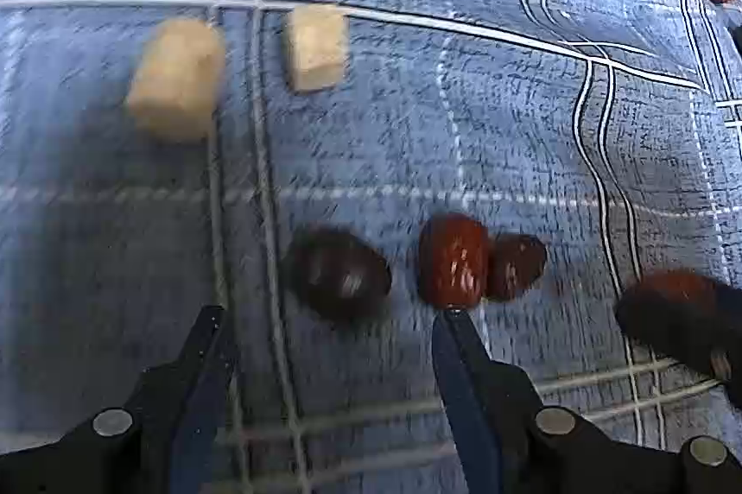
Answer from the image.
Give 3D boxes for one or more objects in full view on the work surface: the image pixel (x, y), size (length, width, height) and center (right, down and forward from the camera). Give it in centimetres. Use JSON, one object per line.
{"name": "beige cube", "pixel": [173, 95], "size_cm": [2.9, 2.5, 2.3], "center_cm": [-5.7, -4.6, 14.2]}
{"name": "dark brown date", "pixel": [339, 276], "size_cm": [2.9, 2.1, 1.5], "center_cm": [-1.0, 0.9, 14.8]}
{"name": "dark brown date", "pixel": [454, 250], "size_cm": [2.8, 1.9, 1.5], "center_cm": [2.4, 0.6, 16.3]}
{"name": "beige cube", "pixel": [316, 41], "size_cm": [2.2, 1.7, 2.5], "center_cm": [-1.9, -6.1, 16.1]}

